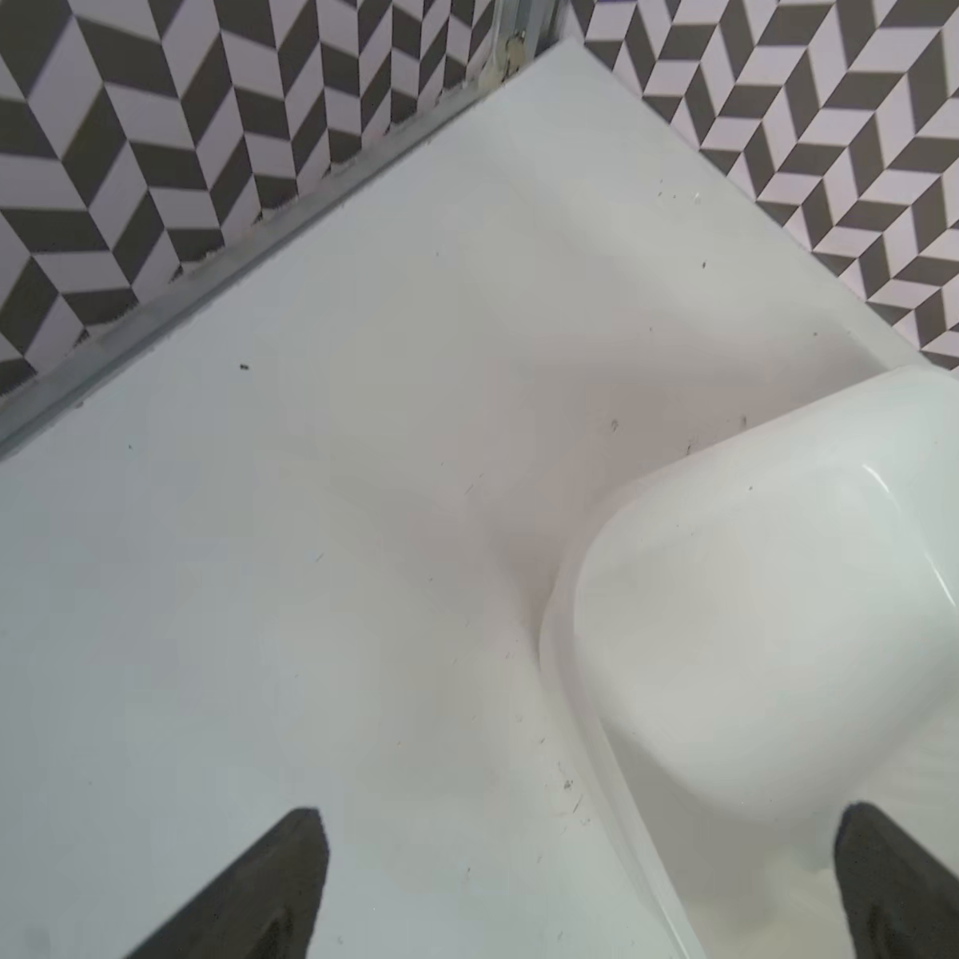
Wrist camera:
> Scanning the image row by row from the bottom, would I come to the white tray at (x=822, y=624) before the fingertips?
No.
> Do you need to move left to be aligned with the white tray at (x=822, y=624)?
No
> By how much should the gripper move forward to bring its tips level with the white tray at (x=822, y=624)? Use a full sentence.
The approach depth from the fingertips to the white tray at (x=822, y=624) is about 0.15 metres.
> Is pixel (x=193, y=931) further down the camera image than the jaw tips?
Yes.
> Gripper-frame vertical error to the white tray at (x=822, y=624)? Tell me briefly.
The gripper should go 0.08 metres down.
